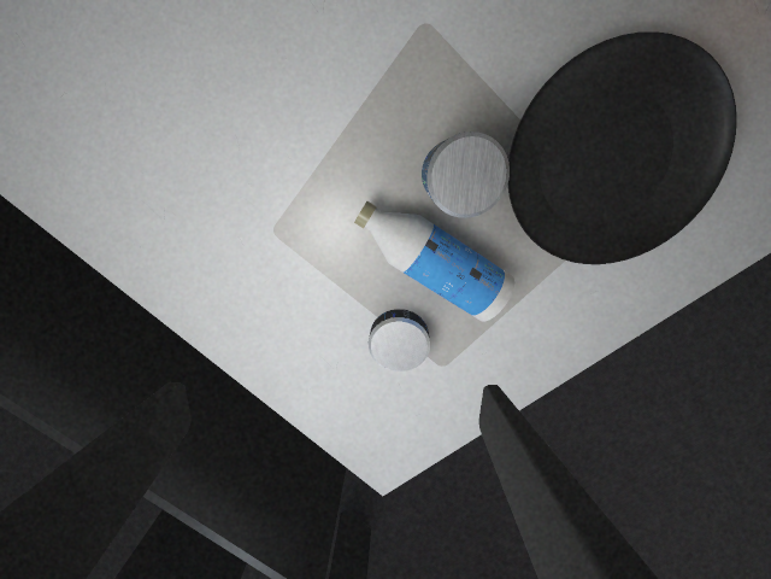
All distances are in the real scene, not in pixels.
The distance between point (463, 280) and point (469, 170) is 126 mm.
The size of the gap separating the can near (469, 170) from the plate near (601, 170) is 21 mm.
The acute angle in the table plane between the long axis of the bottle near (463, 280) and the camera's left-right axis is 32 deg.
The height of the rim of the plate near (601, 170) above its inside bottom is 23 mm.
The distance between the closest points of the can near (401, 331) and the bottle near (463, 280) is 50 mm.
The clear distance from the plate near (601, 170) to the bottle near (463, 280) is 46 mm.
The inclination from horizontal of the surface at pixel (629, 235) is 25 deg.
